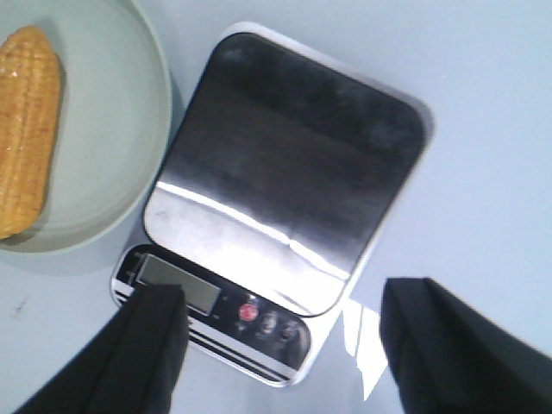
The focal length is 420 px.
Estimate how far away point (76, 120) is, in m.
0.299
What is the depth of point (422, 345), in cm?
8.8
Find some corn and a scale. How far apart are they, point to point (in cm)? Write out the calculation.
Corn: pixel (29, 66), depth ≈ 26.2 cm
Scale: pixel (294, 153), depth ≈ 25.2 cm
Gap across the image ≈ 17.0 cm
Depth gap = 26.2 - 25.2 = 1.0 cm
Straight-line distance = sqrt(gap across the image^2 + depth gap^2) = sqrt(17.0^2 + 1.0^2) = 17.0 cm
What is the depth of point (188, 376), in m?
0.315
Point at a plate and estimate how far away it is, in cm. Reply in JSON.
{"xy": [114, 127], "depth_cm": 29.6}
